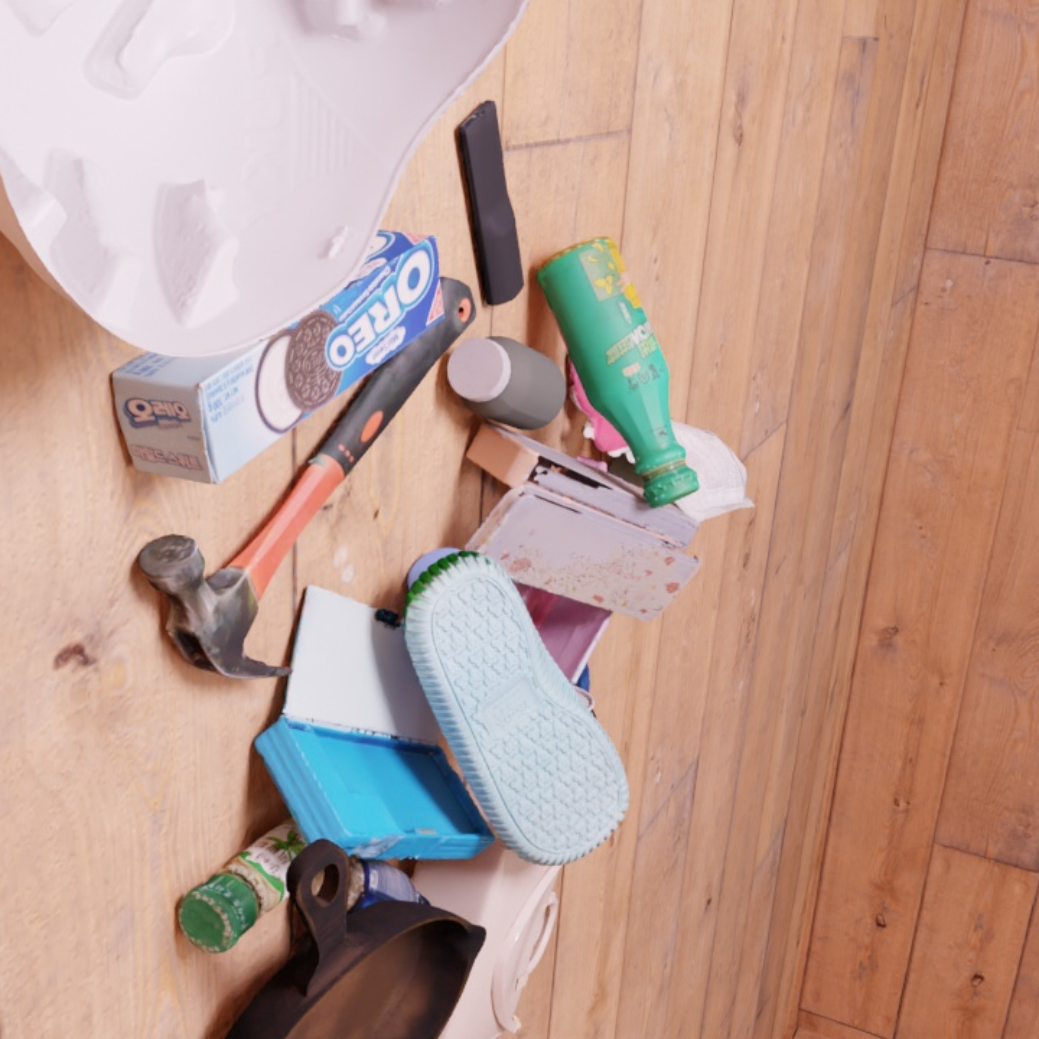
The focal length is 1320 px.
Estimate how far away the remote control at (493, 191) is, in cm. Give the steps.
Opposite edges: (473, 109), (505, 303)
True size across the line of sight ≈ 13.8 cm
Size in the image = √((505 - 473)² + (303 - 109)²) = 197 px
Distance from the camera = focal length × true size / size in the image = 1320 × 13.8 / 197 = 92.5 cm
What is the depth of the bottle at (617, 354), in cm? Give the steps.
Opposite edges: (573, 246), (677, 500)
True size across the line of sight ≈ 21.3 cm
Size in the image = √((677 - 573)² + (500 - 246)²) = 274 px
Distance from the camera = focal length × true size / size in the image = 1320 × 21.3 / 274 = 102.6 cm
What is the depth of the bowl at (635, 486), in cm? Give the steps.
Opposite edges: (606, 453), (693, 538)
True size across the line of sight ≈ 12.4 cm
Size in the image = √((693 - 606)² + (538 - 453)²) = 122 px
Distance from the camera = focal length × true size / size in the image = 1320 × 12.4 / 122 = 134.2 cm
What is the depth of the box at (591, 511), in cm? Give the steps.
Opposite edges: (468, 458), (696, 558)
True size across the line of sight ≈ 19.6 cm
Size in the image = √((696 - 468)² + (558 - 458)²) = 249 px
Distance from the camera = focal length × true size / size in the image = 1320 × 19.6 / 249 = 103.9 cm
